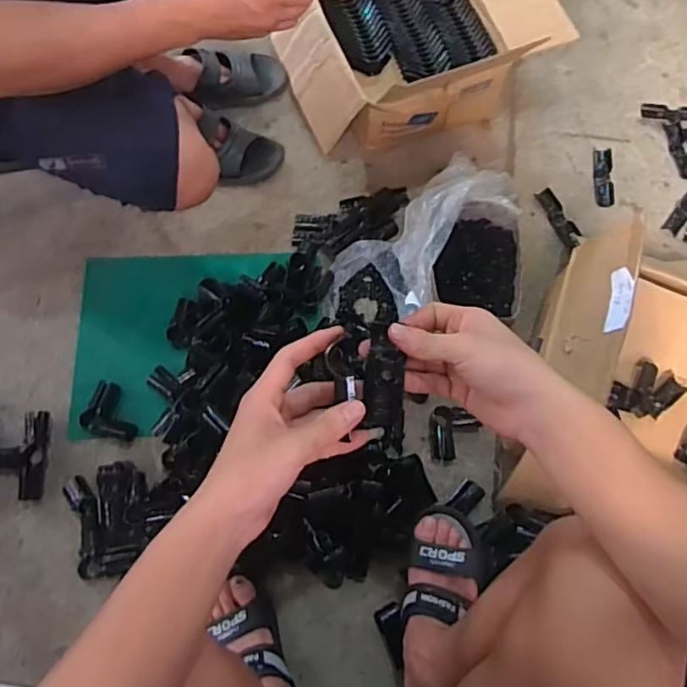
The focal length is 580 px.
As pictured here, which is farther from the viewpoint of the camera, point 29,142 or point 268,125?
point 268,125

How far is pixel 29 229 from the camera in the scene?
1015mm

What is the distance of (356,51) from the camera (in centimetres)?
104.1

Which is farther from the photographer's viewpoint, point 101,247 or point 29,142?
point 101,247

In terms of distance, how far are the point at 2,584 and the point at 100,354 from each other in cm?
35.4

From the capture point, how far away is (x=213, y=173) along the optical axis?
71.0cm

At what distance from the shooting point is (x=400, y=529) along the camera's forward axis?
0.85m

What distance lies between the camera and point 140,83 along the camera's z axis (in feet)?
2.29

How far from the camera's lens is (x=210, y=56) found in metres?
1.07

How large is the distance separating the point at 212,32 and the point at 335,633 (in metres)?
0.79

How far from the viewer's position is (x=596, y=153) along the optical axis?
1.11 metres

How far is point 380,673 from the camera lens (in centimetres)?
80.6

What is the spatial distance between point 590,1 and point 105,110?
111.6 centimetres

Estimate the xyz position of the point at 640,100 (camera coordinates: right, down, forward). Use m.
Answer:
(0.597, -0.488, 1.158)

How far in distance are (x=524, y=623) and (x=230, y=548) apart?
0.25 meters

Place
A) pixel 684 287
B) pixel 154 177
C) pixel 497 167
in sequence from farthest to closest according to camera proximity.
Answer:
pixel 497 167 → pixel 684 287 → pixel 154 177

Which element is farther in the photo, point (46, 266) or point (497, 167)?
point (497, 167)

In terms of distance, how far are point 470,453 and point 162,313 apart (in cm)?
55.6

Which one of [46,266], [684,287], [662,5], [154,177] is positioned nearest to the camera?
[154,177]

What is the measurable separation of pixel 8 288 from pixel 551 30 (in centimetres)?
104.4

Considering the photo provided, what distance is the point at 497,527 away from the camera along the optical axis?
0.84 meters

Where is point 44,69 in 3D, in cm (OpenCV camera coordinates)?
(-32.4, -29.6, 62.5)

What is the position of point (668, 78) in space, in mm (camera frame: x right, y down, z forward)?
(666, -543, 1181)
